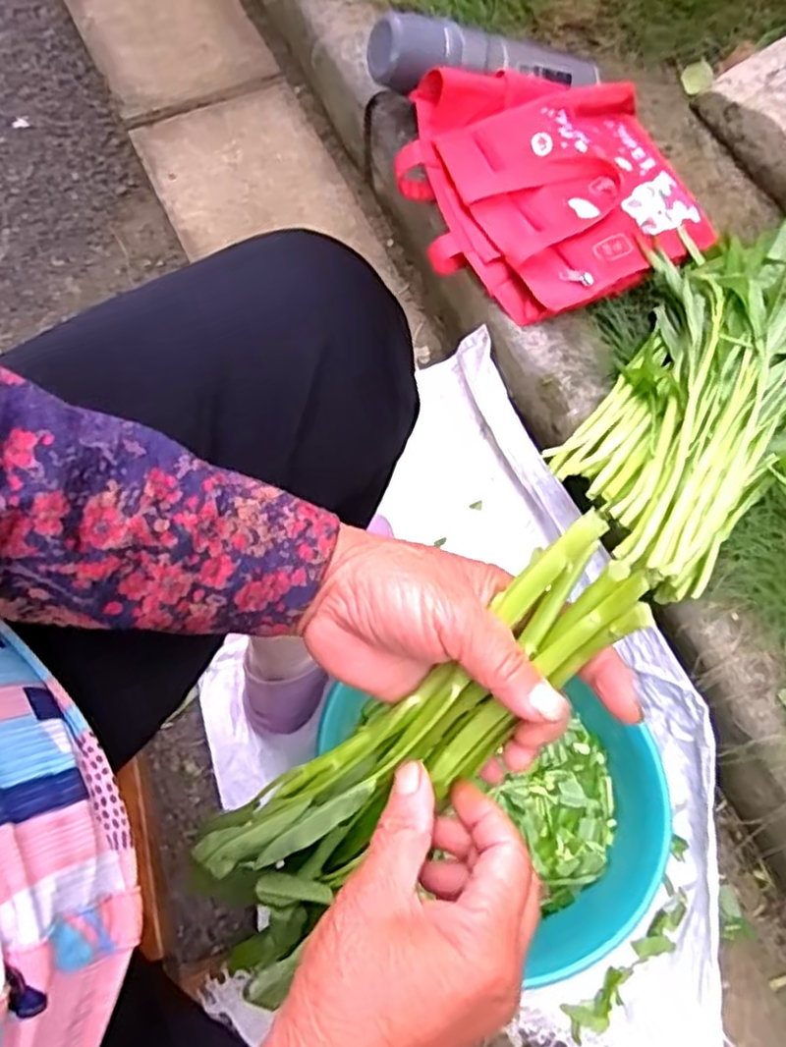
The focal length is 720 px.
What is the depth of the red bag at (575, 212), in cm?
77.4
